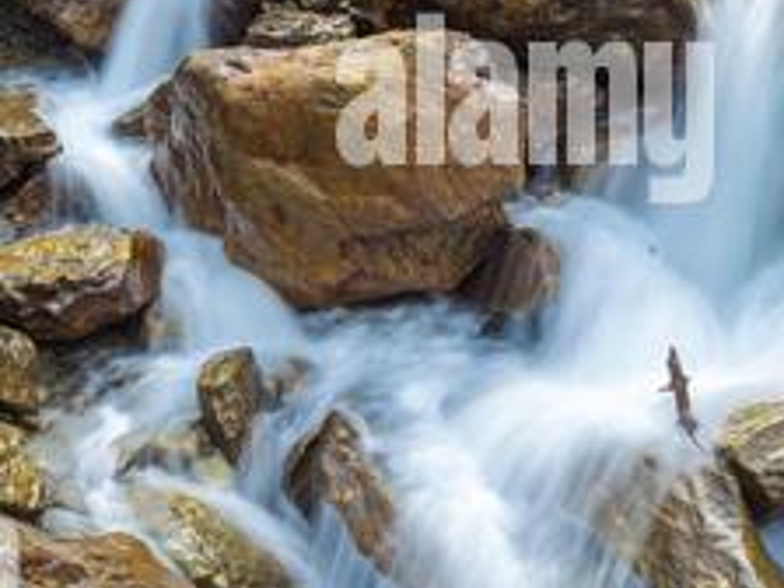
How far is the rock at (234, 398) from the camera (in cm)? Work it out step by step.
Endpoints: (219, 352), (235, 464)
Physical size ≈ 35.7 cm
Size in pixels = √((235 - 219)² + (464 - 352)²) = 113 px
Focal length ≈ 1410 px
Distance from the camera = focal length × physical size / size in pixels = 1410 × 35.7 / 113 = 445.5 cm
